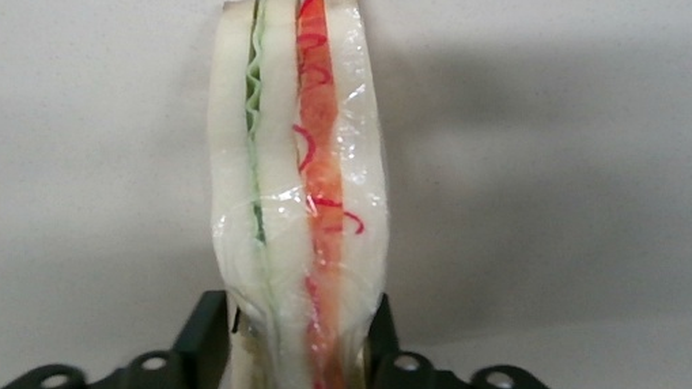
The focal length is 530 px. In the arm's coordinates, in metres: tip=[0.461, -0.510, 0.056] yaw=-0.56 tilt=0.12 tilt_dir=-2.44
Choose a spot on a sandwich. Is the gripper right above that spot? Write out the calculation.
Sandwich: pixel (301, 211)
Where the gripper would land: (297, 317)
Offset right in the image ≈ 0.004 m
Offset up in the image ≈ 0.043 m
Image right, in the arm's axes = (cos(yaw), sin(yaw)) = (cos(-0.56), sin(-0.56)) = (0.847, -0.531)
Image up, in the arm's axes = (-sin(yaw), cos(yaw)) = (0.531, 0.847)
Move = offset right × image right + offset up × image up = 0.004 × (0.847, -0.531) + 0.043 × (0.531, 0.847) = (0.026, 0.034) m
Target = tip + move = (0.461, -0.510) + (0.026, 0.034) = (0.487, -0.476) m
Distance to move = √(0.026² + 0.034²) = 0.043 m
Lined up (within 0.02 m)? 0.043 ≥ 0.02, so no
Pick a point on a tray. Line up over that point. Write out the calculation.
Tray: pixel (578, 21)
Where the gripper would land: (297, 317)
Offset right in the image ≈ 0.097 m
Offset up in the image ≈ 0.087 m
Image right, in the arm's axes = (cos(yaw), sin(yaw)) = (cos(-0.56), sin(-0.56)) = (0.847, -0.531)
Image up, in the arm's axes = (-sin(yaw), cos(yaw)) = (0.531, 0.847)
Move = offset right × image right + offset up × image up = 0.097 × (0.847, -0.531) + 0.087 × (0.531, 0.847) = (0.128, 0.022) m
Target = tip + move = (0.461, -0.510) + (0.128, 0.022) = (0.589, -0.488) m
Distance to move = √(0.128² + 0.022²) = 0.130 m
Lined up to begin with (within 0.02 m)? 0.130 ≥ 0.02, so no
